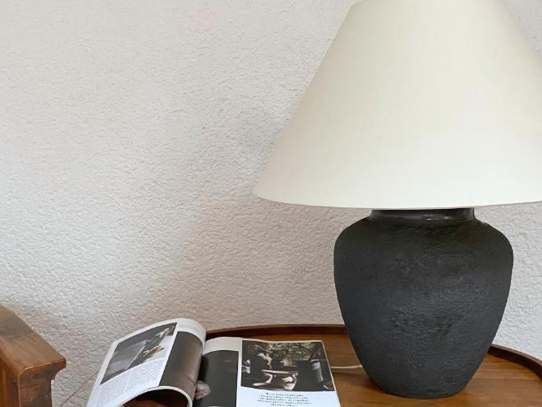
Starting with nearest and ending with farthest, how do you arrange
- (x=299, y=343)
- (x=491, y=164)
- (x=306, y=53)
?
(x=491, y=164) → (x=299, y=343) → (x=306, y=53)

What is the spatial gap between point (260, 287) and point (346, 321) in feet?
1.56

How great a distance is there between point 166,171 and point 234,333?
0.37 metres

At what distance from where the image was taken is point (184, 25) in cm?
136

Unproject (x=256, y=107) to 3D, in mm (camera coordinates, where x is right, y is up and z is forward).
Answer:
(-27, 176, 1368)

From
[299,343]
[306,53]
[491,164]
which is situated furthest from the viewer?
[306,53]

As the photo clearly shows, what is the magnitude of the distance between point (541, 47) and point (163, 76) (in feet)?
2.17

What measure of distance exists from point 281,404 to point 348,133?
33cm

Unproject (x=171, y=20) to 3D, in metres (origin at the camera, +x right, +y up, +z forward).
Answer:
(-0.18, 0.34, 1.37)

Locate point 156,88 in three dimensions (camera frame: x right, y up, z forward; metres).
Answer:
(-0.21, 0.22, 1.38)

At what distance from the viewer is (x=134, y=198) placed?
4.62ft

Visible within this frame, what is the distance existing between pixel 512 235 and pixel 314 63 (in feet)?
1.53

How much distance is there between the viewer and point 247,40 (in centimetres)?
136

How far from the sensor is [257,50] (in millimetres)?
1359

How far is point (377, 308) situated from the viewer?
34.8 inches

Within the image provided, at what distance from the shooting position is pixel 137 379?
0.89 m

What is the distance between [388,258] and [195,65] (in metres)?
0.65

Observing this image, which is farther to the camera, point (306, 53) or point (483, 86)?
point (306, 53)

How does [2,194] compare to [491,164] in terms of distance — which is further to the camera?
[2,194]

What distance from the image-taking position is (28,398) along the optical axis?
0.86 m

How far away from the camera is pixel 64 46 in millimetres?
1382

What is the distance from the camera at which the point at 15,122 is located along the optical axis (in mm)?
1405
